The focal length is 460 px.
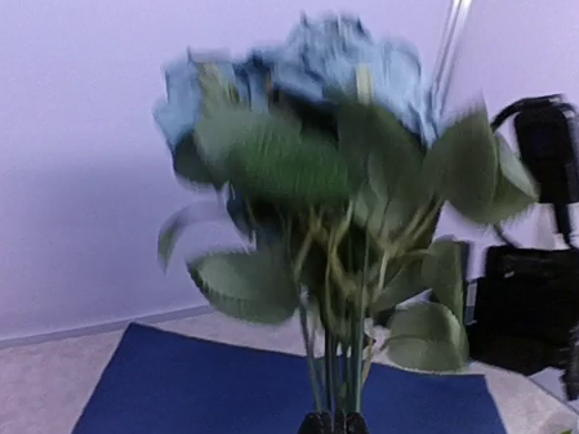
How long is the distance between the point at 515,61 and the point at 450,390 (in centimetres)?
55.7

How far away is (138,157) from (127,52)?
135 mm

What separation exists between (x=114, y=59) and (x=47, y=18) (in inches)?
3.81

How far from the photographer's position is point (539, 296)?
20.2 cm

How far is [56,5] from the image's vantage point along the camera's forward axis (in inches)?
16.60

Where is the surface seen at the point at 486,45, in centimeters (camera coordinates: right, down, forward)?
(35.6, -31.3, 73.5)

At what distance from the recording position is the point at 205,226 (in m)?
0.654

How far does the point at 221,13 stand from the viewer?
53.8cm

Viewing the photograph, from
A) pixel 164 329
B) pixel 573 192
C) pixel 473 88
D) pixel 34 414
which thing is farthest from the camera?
pixel 473 88

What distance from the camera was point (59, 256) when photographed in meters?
0.542

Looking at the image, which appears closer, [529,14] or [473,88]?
[529,14]

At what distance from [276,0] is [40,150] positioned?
0.360m

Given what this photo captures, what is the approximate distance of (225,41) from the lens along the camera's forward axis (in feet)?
1.831

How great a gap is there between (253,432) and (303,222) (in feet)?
1.477

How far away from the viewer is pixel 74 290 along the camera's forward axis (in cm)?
57.2

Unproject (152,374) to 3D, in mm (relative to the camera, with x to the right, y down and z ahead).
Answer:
(-175, 198, 539)

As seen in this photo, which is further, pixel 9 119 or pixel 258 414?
pixel 258 414

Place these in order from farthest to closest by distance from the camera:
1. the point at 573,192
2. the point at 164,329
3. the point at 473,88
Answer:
the point at 473,88 > the point at 164,329 > the point at 573,192

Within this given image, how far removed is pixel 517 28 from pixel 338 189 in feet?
2.494

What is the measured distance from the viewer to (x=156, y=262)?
2.080 feet

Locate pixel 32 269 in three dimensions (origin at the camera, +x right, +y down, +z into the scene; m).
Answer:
(-0.333, 0.069, 0.525)

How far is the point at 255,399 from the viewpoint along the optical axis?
53.3 cm

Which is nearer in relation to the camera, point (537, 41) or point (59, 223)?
point (59, 223)
